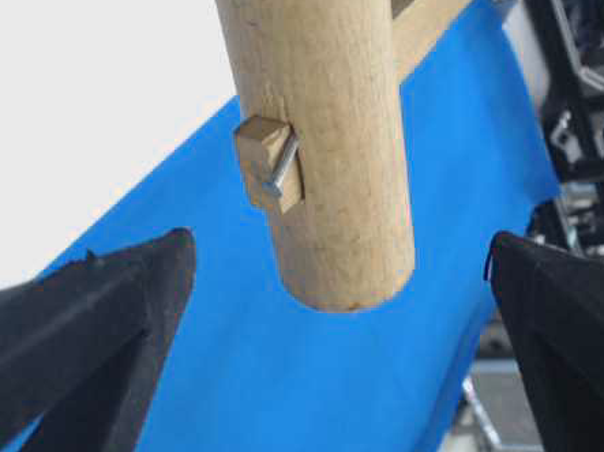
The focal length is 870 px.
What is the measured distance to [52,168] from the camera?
37.3cm

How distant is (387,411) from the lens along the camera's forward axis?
57.4cm

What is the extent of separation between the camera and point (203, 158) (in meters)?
0.454

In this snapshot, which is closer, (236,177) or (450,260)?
(236,177)

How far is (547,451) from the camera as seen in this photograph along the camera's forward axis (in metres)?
0.134

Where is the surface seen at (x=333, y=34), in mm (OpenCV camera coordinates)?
(5, -31, 140)

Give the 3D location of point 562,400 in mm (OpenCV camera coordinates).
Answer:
(40, 27, 133)

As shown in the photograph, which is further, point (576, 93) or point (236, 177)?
point (576, 93)

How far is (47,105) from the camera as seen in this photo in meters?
0.374

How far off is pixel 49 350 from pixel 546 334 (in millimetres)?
74

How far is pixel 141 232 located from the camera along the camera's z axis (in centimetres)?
41.2

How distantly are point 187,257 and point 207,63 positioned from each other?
1.042 ft

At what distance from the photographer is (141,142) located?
1.368 ft

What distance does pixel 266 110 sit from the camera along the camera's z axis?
0.151m

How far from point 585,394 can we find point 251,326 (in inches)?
13.59

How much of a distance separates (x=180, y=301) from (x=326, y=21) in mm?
56

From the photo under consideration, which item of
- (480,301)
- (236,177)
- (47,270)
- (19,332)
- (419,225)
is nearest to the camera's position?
(19,332)

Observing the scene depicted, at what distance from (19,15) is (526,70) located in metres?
0.596

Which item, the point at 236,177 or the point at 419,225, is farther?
the point at 419,225

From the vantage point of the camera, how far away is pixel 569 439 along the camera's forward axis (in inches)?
5.03

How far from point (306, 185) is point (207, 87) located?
0.315 meters

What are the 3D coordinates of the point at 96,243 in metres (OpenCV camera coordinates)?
(-0.091, 0.008, 0.389)

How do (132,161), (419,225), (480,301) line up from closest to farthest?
(132,161), (419,225), (480,301)
